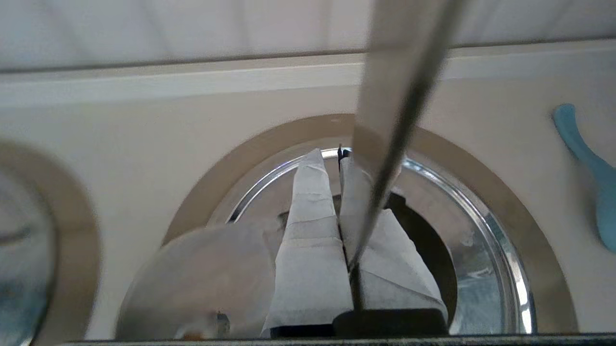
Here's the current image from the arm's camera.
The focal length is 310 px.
> Could you check which is nearer to the camera, the spot at pixel (539, 241) or the spot at pixel (62, 95)?
(A) the spot at pixel (539, 241) (B) the spot at pixel (62, 95)
(A)
> Camera distance of the spot at pixel (487, 222)?
(A) 511 millimeters (B) 258 millimeters (C) 1011 millimeters (D) 130 millimeters
(B)
> Give me the range from the camera to the spot at pixel (63, 15).
(A) 157 millimeters (B) 263 millimeters
(B)
> Estimate the distance that separates the spot at pixel (539, 241) and the spot at pixel (429, 119).
(A) 142 millimeters (B) 67 millimeters
(A)
> is the camera less than 700 millimeters away from the spot at pixel (489, 170)
(A) Yes (B) No
(A)
